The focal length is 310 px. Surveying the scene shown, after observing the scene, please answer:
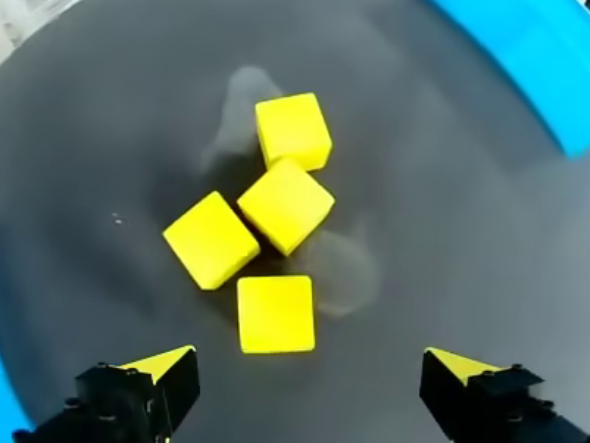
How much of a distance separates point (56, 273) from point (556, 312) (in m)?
0.334

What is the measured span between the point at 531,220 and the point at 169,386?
0.230 m

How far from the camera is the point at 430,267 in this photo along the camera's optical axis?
15.9 centimetres

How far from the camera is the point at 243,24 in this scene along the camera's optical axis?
0.630 ft

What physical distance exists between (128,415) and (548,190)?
27.4cm

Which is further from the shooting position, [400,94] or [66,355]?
[400,94]

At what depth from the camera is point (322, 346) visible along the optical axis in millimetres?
146

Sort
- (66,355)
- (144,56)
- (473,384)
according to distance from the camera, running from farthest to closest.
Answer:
(144,56), (66,355), (473,384)

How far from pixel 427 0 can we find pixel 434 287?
257 millimetres

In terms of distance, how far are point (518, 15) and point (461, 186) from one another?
6.08 inches

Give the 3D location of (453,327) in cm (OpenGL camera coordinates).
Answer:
(9.0, -5.9, -15.1)

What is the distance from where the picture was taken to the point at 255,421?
13.4 centimetres

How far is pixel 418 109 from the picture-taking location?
18.3cm

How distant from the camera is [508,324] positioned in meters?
0.153

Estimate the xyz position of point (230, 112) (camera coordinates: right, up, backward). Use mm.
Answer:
(-38, 64, -173)

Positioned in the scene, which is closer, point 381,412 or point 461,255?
point 381,412

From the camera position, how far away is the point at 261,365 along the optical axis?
0.142 m

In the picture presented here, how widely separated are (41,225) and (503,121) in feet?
1.088

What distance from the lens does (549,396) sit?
14.2cm

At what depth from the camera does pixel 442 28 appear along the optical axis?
0.681 ft

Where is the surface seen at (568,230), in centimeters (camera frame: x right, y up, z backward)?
(21.4, -0.3, -17.3)

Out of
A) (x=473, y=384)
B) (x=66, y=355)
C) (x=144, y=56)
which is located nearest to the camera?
(x=473, y=384)

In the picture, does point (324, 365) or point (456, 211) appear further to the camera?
point (456, 211)
